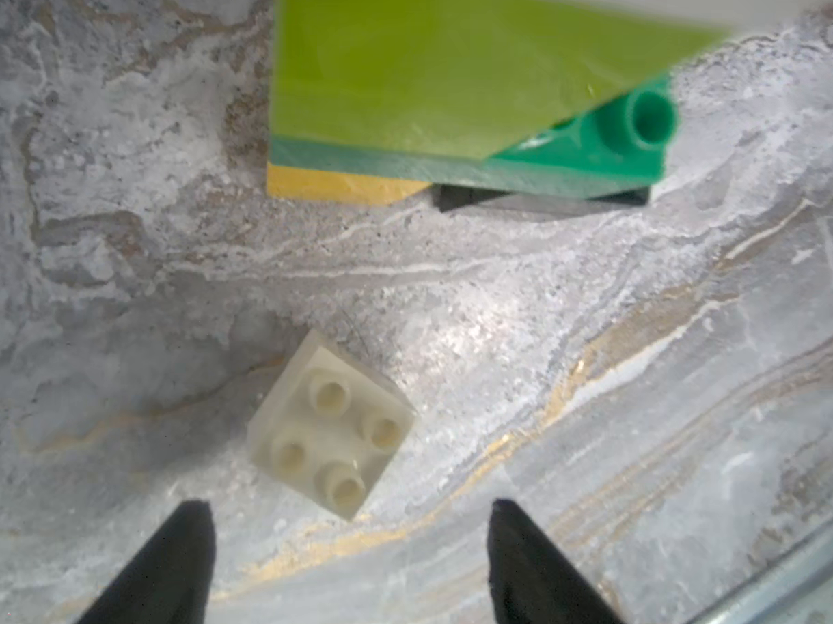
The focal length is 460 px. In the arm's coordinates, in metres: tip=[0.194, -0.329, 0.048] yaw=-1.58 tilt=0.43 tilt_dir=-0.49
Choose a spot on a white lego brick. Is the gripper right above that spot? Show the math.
White lego brick: pixel (331, 423)
Going straight down, the gripper lands at: (336, 484)
Offset right in the image ~ -0.001 m
Offset up in the image ~ 0.014 m
Image right, in the arm's axes = (cos(yaw), sin(yaw)) = (cos(-1.58), sin(-1.58)) = (-0.009, -1.000)
Image up, in the arm's axes = (-sin(yaw), cos(yaw)) = (1.000, -0.009)
Move = offset right * image right + offset up * image up = -0.001 * (-0.009, -1.000) + 0.014 * (1.000, -0.009) = (0.014, 0.001) m
New position = tip + move = (0.194, -0.329) + (0.014, 0.001) = (0.208, -0.328) m
Distance to move = sqrt(0.014**2 + 0.001**2) = 0.014 m
Lined up (within 0.02 m)? 0.014 < 0.02, so yes
